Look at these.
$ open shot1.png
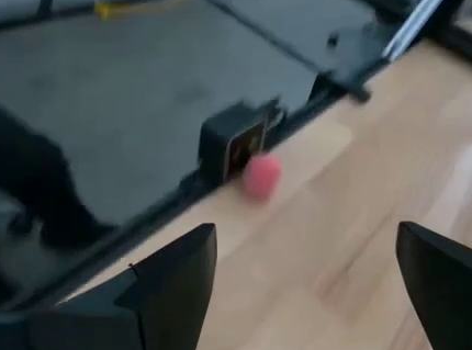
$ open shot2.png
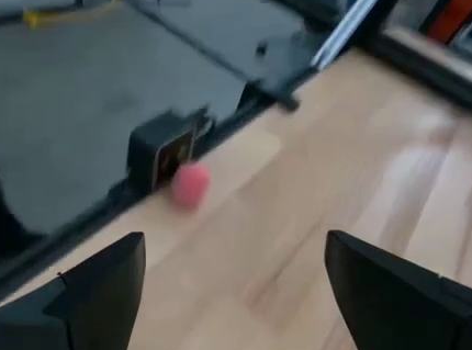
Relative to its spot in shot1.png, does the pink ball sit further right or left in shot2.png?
left
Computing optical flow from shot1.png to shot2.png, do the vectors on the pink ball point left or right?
left
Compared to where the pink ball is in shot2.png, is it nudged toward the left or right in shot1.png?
right
